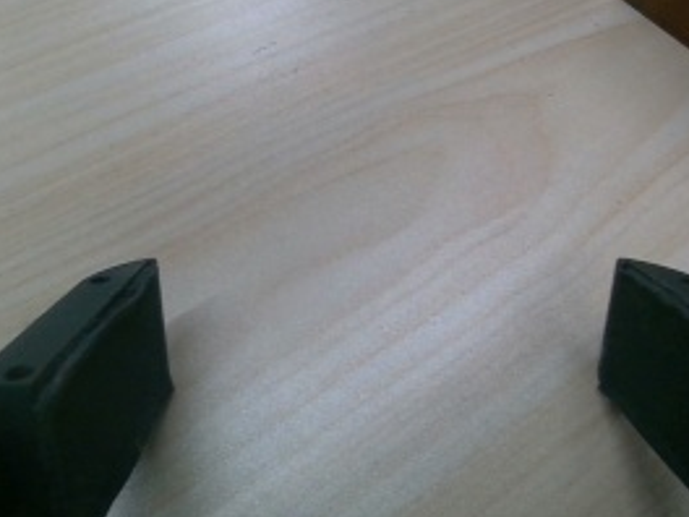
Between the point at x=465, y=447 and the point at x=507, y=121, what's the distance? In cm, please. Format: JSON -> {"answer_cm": 8.2}
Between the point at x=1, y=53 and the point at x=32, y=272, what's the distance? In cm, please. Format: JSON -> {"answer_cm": 7.2}
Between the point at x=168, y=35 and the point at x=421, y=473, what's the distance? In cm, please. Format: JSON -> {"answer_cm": 13.2}
